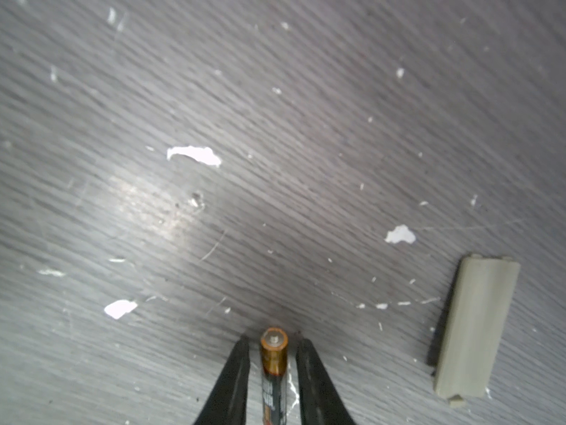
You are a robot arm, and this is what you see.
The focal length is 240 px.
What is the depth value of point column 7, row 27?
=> That's 0.059 m.
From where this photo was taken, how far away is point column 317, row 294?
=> Depth: 0.092 m.
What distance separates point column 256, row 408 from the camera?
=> Maybe 0.106 m.
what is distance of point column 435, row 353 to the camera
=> About 0.107 m from the camera.
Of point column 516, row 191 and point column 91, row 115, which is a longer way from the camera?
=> Farther: point column 516, row 191
